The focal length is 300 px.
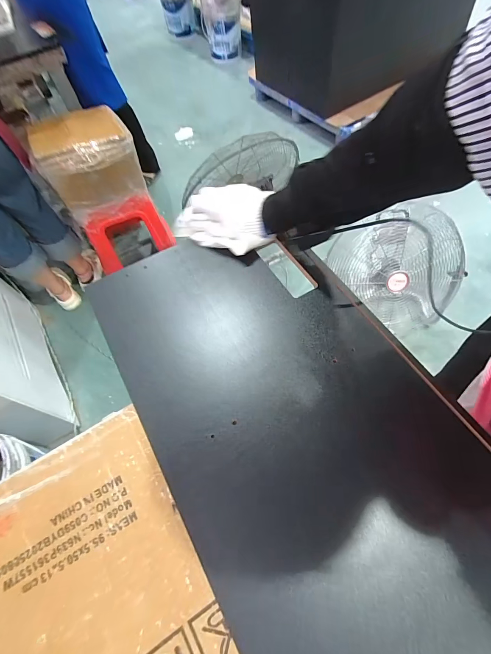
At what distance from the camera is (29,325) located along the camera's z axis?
3.952ft

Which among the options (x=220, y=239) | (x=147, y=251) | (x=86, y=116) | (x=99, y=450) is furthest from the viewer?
(x=147, y=251)

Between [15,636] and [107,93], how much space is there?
1774 millimetres

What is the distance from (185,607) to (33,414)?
85.6 centimetres

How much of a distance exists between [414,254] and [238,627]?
1.071 meters

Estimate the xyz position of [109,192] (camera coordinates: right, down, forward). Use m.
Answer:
(-0.464, -0.458, 1.098)

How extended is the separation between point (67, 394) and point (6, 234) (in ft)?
1.955

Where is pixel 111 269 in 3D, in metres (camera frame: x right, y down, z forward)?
(-0.540, -0.224, 1.268)

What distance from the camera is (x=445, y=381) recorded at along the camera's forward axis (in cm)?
56.7

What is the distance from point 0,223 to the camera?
107.4cm

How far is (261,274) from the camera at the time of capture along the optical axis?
0.489 metres

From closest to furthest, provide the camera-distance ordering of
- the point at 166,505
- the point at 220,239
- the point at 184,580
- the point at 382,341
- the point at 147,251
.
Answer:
the point at 184,580, the point at 166,505, the point at 382,341, the point at 220,239, the point at 147,251

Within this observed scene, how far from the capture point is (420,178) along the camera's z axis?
0.291 m

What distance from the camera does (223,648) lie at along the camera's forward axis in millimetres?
272

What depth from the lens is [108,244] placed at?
1.217 metres

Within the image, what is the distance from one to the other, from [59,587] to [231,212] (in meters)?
0.546

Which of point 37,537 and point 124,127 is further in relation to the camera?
point 124,127

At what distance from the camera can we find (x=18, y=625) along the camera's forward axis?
0.957 ft

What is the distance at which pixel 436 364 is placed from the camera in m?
1.172

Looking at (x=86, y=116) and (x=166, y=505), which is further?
(x=86, y=116)

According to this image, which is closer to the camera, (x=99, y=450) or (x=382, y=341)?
(x=99, y=450)

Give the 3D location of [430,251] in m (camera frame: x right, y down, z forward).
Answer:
(0.615, -0.240, 0.983)

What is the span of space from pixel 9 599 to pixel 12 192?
1.154 meters
